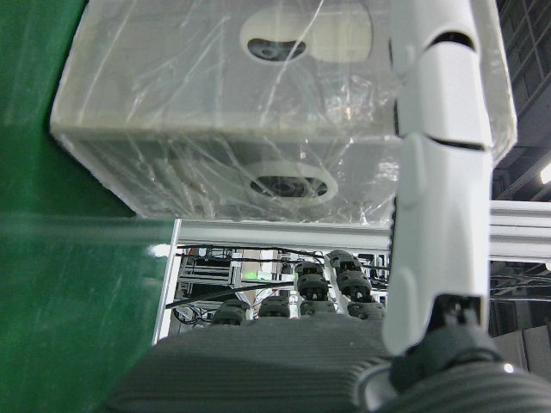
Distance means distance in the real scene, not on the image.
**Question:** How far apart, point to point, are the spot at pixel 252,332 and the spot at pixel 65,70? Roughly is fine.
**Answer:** It's about 13 cm.

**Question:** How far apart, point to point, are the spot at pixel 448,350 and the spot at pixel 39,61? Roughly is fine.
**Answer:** It's about 16 cm.

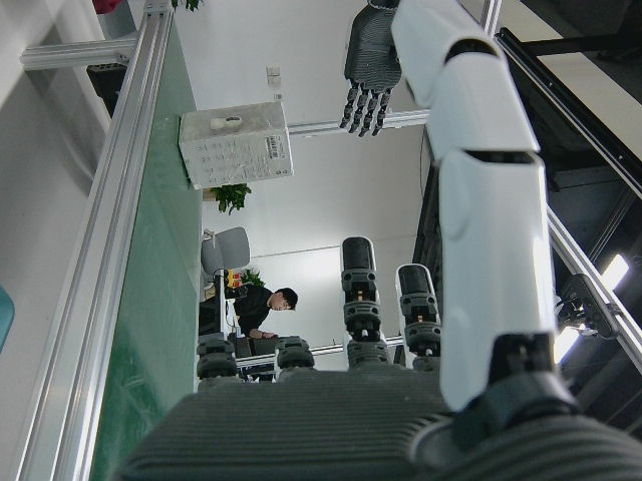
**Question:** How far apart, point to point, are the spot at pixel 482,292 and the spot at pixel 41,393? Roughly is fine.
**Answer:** It's about 38 cm.

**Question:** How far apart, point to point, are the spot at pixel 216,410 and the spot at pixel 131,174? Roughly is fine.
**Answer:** It's about 53 cm.

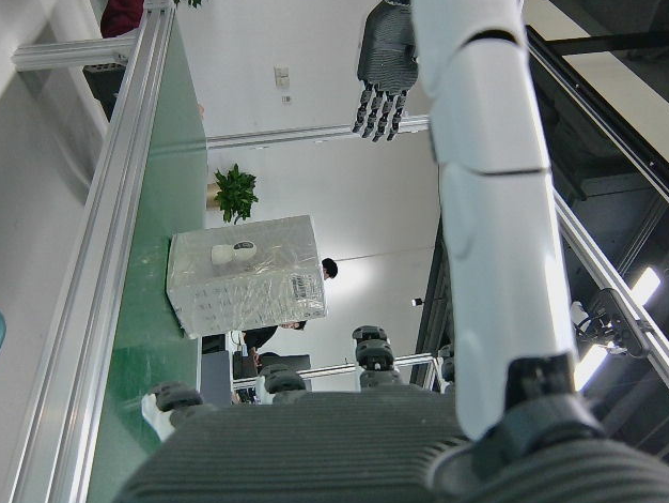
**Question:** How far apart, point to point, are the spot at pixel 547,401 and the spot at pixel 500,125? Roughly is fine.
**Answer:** It's about 11 cm.

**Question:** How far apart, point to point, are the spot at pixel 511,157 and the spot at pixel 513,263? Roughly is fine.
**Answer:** It's about 4 cm.

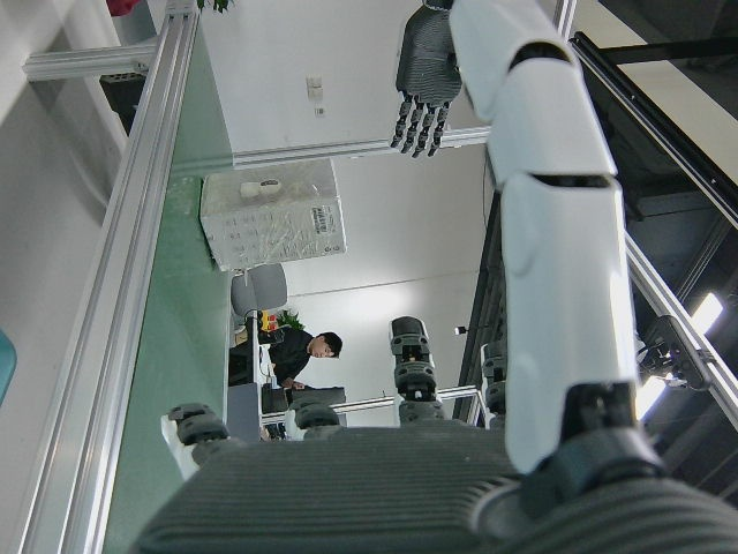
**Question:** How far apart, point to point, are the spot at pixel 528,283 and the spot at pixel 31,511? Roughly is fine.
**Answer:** It's about 36 cm.

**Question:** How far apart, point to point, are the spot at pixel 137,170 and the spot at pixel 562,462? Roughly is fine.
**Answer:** It's about 59 cm.

